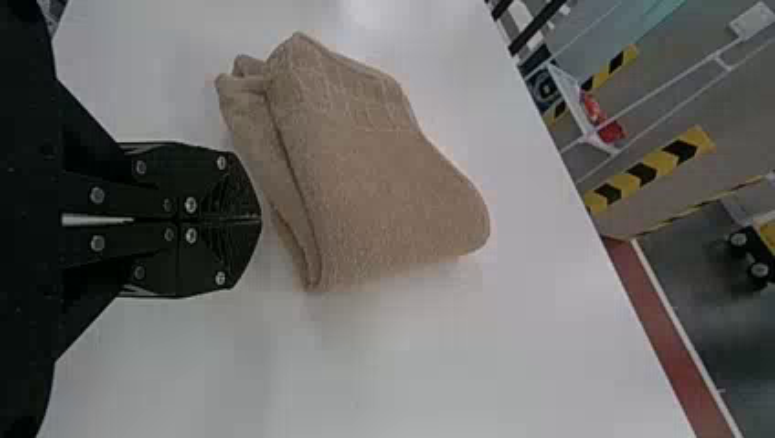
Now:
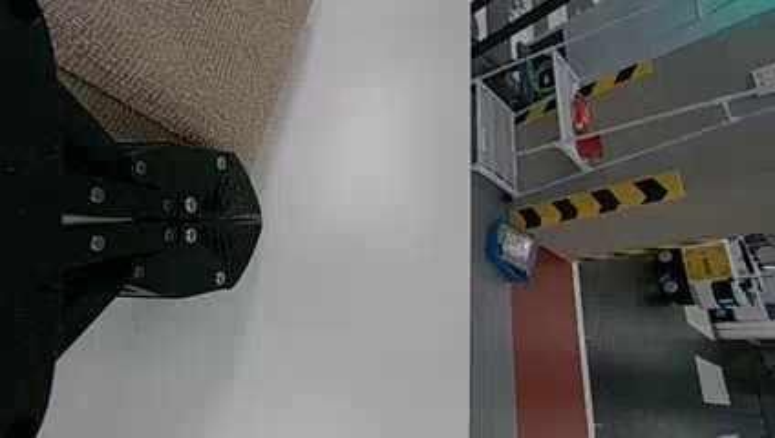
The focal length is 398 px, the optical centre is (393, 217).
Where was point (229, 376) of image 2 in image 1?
[523, 291]
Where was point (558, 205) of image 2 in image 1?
[600, 191]
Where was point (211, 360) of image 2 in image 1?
[513, 284]
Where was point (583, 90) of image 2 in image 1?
[585, 86]
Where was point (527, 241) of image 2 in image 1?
hidden
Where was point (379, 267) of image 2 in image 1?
[552, 233]
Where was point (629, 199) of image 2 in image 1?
[664, 165]
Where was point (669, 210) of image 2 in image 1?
[706, 162]
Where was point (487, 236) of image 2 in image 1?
hidden
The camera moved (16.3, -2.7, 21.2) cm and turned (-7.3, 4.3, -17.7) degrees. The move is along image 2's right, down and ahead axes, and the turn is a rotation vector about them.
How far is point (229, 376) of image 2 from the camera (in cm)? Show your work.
In image 1: (523, 291)
Lens distortion: small
With the camera's turn undone = (523, 291) rotated by (7.3, -4.3, 17.7) degrees = (469, 269)
Disparity in x = 469 - 229 = 240 px
Pixels from centre = 469 - 393 = 76 px
Depth = (focal length × move right - pixels from centre × move ahead) / disparity = (398 × 16.3 - 76 × 21.2) / 240 = (6487.4 - 1611.2) / 240 = 4876.2 / 240 = 20.3 cm
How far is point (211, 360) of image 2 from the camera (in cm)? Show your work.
In image 1: (513, 284)
Lens distortion: small
With the camera's turn undone = (513, 284) rotated by (7.3, -4.3, 17.7) degrees = (462, 260)
Disparity in x = 462 - 211 = 251 px
Pixels from centre = 462 - 393 = 69 px
Depth = (focal length × move right - pixels from centre × move ahead) / disparity = (398 × 16.3 - 69 × 21.2) / 251 = (6487.4 - 1462.8) / 251 = 5024.6 / 251 = 20.0 cm
